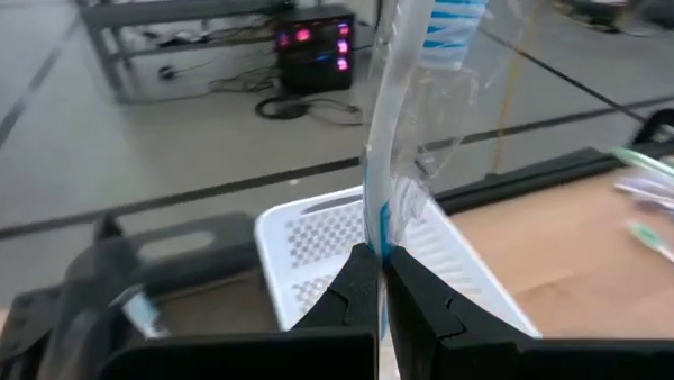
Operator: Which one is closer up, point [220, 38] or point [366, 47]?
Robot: Point [220, 38]
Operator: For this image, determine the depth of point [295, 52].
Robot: 2.32 metres
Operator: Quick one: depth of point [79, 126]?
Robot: 2.20 metres
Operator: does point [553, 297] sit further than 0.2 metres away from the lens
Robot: Yes
